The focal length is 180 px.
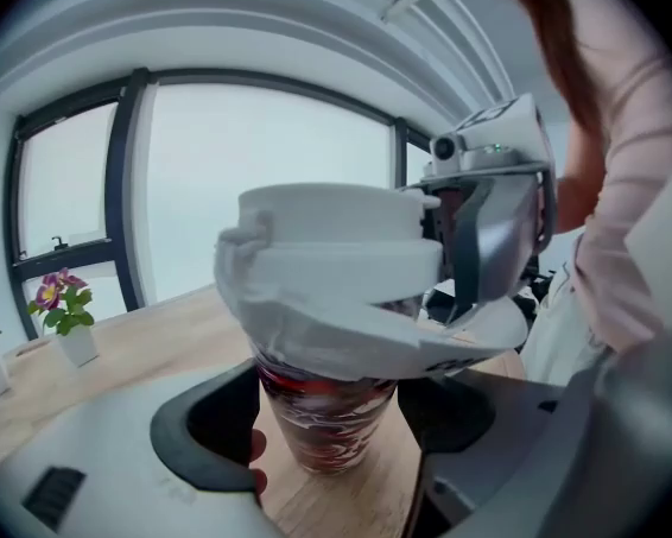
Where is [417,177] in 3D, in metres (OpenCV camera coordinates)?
(0.673, -0.754, 1.331)

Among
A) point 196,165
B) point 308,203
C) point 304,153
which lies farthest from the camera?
point 304,153

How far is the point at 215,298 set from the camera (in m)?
0.403

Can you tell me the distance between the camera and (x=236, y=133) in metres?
0.705

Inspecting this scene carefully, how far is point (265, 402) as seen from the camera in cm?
16.1

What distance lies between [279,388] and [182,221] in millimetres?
973

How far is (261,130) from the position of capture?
0.763m

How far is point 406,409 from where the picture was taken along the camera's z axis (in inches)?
3.50

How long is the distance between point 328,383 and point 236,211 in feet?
3.104

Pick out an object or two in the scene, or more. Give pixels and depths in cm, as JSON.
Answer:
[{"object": "travel cup", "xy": [325, 423], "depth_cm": 7.6}]

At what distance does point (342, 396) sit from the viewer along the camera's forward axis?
6.8 cm

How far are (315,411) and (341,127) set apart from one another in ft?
4.370

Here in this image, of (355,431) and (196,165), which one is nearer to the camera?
(355,431)

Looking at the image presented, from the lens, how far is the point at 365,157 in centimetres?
111.5

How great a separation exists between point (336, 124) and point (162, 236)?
117.5cm

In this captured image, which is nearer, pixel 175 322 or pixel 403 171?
pixel 175 322

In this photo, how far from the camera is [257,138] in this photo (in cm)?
76.3

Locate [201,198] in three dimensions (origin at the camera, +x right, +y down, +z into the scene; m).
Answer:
(-0.642, -0.343, 0.701)
